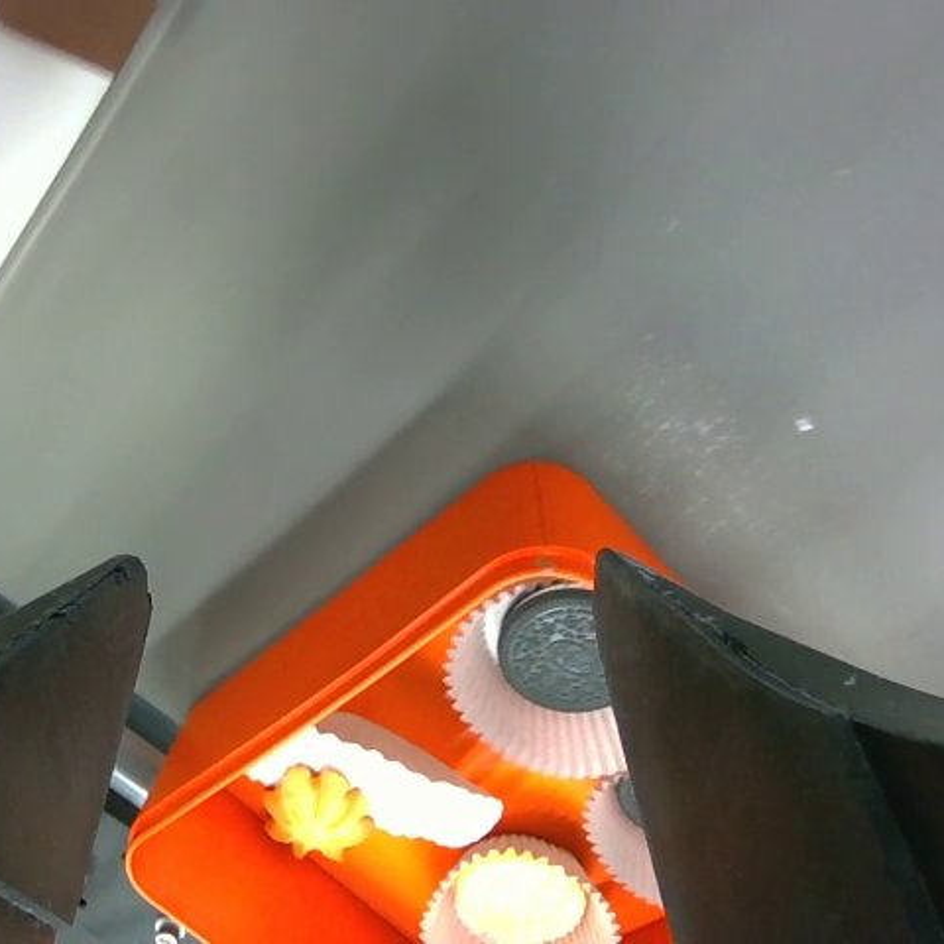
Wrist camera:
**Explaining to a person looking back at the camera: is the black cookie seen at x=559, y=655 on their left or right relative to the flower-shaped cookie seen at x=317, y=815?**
left

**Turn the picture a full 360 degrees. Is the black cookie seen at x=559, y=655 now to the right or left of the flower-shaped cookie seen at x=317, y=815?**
right

